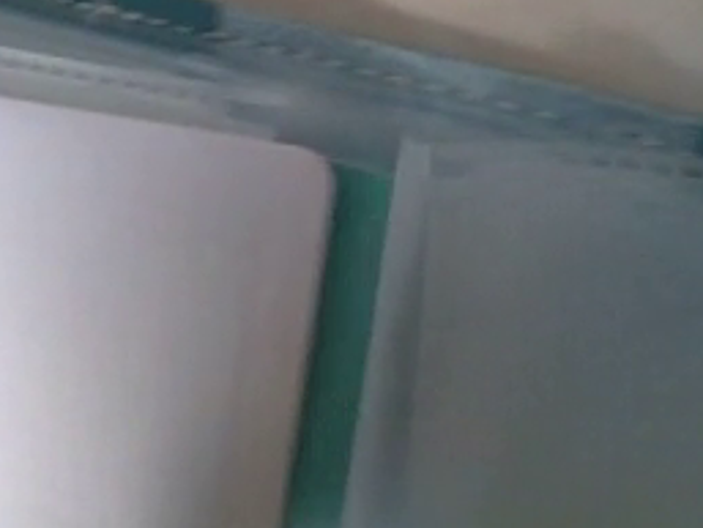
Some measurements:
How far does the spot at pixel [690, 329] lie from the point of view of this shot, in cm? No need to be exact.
9 cm

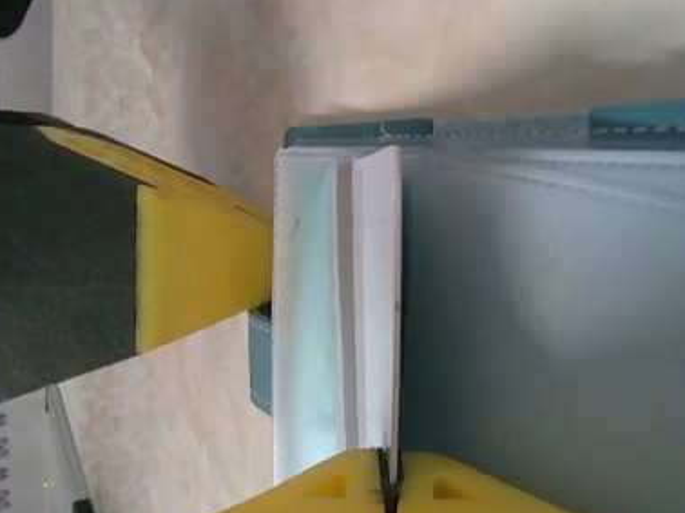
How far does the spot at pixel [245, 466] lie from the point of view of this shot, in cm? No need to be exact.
22 cm

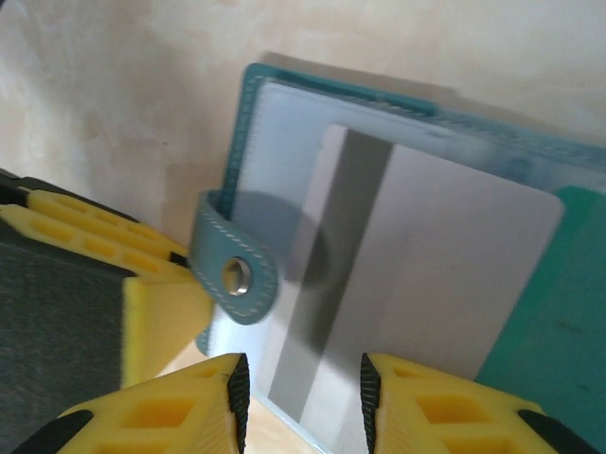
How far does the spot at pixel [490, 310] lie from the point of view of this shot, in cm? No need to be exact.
8 cm

